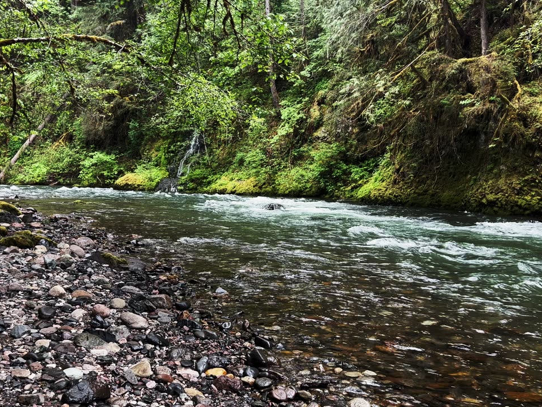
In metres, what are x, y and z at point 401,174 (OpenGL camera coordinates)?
(4.92, 1.10, -14.53)

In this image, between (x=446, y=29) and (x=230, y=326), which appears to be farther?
(x=446, y=29)

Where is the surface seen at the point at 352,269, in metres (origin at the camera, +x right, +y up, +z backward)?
(1.27, -1.05, -5.98)

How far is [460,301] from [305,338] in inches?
90.8

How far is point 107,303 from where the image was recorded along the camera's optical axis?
3.85 metres

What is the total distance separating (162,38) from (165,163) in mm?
17975

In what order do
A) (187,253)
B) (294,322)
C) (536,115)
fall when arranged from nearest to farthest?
1. (294,322)
2. (187,253)
3. (536,115)

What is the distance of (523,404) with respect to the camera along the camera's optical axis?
273cm

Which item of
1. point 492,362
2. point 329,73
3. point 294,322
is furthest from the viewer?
point 329,73

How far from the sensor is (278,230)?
934cm

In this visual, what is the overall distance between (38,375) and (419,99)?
13.2m

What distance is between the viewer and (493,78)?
10.9 meters

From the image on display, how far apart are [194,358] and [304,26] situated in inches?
845

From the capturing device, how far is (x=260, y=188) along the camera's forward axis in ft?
60.9

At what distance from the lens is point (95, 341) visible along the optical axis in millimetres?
2891

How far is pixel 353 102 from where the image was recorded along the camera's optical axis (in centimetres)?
1402

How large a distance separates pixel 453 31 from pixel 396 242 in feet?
30.1

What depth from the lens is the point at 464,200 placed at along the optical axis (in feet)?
41.0

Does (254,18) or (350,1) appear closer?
(254,18)

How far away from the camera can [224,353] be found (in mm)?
3211

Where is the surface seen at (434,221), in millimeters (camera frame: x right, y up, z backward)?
(4590, -507, -10890)

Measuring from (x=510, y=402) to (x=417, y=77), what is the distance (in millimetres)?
12634

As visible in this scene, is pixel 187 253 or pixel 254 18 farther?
pixel 187 253
